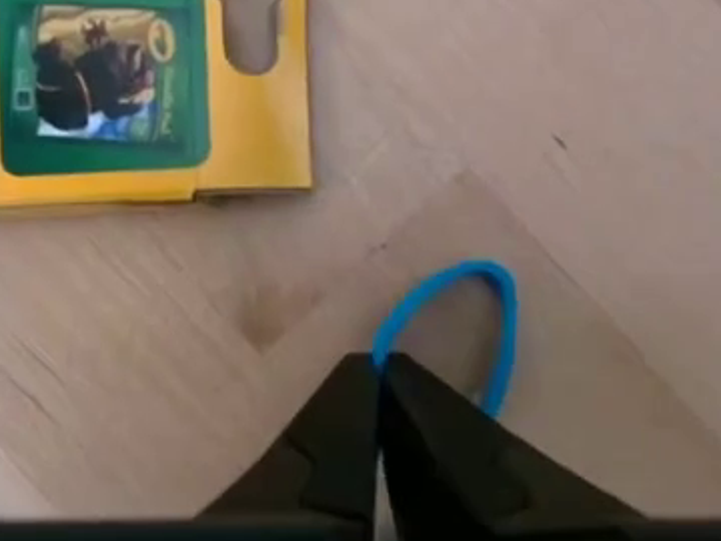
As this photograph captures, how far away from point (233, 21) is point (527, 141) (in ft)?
0.167

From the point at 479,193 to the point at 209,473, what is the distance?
0.066 m

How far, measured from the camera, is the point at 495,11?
0.108m

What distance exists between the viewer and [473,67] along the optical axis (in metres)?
0.108

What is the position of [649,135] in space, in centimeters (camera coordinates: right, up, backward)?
(4.7, 2.2, -10.9)

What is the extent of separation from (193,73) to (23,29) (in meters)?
0.027

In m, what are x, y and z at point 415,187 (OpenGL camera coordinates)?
(0.009, 0.014, -0.109)

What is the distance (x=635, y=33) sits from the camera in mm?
108

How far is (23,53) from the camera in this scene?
0.321 feet

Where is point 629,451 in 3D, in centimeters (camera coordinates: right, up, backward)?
(4.5, -3.0, -11.1)

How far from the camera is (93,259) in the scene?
109 millimetres

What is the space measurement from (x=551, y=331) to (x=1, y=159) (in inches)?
3.66

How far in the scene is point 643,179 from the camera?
109 mm

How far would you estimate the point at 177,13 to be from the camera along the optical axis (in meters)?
0.098

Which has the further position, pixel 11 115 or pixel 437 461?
pixel 11 115

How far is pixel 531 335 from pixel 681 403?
0.090ft

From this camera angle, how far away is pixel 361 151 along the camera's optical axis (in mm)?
109

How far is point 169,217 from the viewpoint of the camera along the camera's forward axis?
4.29 inches

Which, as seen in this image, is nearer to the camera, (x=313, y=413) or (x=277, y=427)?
(x=313, y=413)

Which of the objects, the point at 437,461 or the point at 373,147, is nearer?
the point at 437,461

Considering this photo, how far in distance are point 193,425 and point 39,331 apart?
0.103 feet
